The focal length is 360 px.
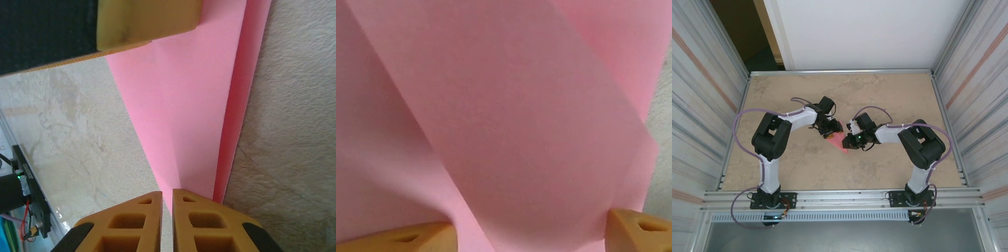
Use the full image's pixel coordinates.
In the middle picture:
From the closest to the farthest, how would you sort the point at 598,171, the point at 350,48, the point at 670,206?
1. the point at 350,48
2. the point at 598,171
3. the point at 670,206

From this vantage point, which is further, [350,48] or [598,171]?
[598,171]

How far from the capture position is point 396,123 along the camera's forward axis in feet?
0.231

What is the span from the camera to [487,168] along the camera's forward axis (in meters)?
0.079

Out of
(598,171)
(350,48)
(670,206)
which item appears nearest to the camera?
(350,48)

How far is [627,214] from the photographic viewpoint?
87 millimetres

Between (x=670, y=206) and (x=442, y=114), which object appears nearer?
(x=442, y=114)

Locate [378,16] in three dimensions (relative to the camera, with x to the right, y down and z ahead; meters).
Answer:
(-0.021, -0.018, 0.060)

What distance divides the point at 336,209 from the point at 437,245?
0.076 ft

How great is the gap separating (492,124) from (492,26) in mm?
20

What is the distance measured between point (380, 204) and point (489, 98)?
0.033 metres

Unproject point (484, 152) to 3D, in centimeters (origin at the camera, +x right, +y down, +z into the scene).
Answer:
(-0.4, 0.5, 7.7)

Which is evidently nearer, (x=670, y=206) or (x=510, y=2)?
(x=510, y=2)

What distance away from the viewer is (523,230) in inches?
3.53

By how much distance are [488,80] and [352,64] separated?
24 millimetres

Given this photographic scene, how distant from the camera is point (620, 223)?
0.082 m

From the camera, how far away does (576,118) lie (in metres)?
0.079

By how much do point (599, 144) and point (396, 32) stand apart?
5.0 centimetres

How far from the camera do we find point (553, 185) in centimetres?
8.4

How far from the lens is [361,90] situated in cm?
6.6

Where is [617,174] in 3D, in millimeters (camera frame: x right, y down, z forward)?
(28, 12, 89)

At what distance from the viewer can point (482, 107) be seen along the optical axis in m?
0.072

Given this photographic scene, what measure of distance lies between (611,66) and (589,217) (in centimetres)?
3.9
